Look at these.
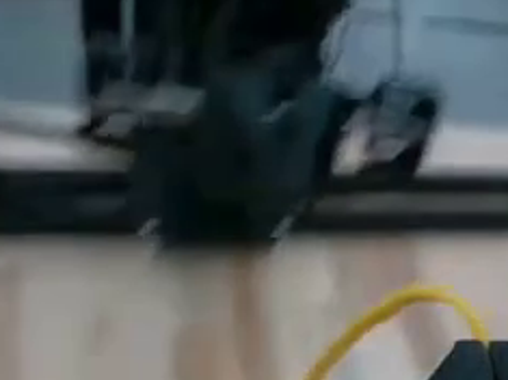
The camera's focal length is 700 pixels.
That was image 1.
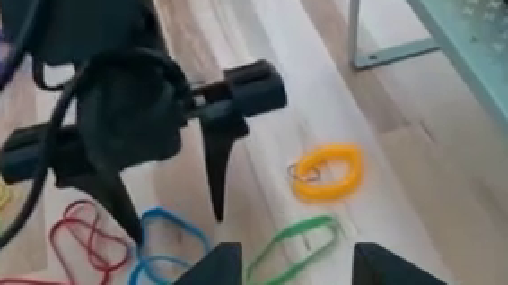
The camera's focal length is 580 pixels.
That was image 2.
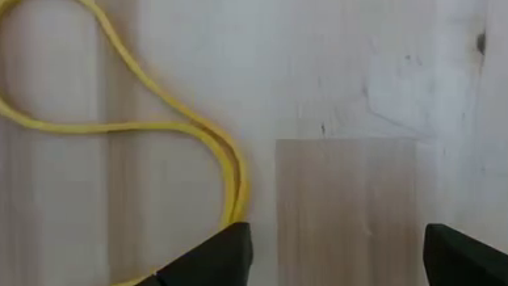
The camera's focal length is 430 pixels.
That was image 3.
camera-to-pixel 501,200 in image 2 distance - 0.413 meters
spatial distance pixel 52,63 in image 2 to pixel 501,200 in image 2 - 0.314 meters
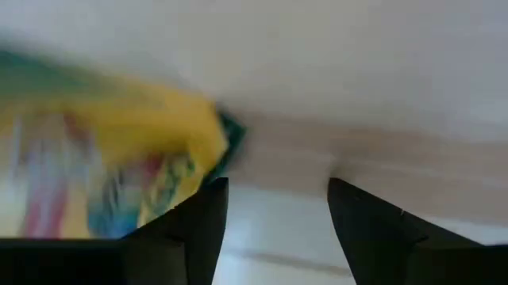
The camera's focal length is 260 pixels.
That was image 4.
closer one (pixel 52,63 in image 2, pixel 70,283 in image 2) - pixel 52,63 in image 2
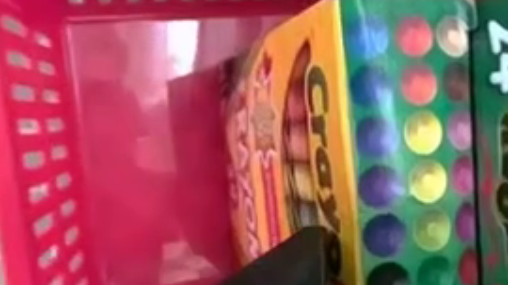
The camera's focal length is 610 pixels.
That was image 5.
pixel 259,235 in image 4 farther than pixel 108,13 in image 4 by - 0.036 meters
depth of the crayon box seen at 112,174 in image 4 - 0.125 meters
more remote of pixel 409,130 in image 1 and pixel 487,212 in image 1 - pixel 487,212 in image 1
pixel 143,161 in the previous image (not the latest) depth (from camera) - 0.122 meters
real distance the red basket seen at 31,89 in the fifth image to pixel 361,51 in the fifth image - 0.083 meters
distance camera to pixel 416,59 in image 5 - 0.099 meters
